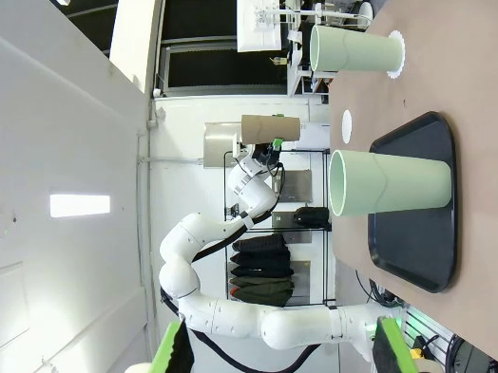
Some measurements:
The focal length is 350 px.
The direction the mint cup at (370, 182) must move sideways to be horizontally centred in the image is left.
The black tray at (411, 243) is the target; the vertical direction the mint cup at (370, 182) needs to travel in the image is down.
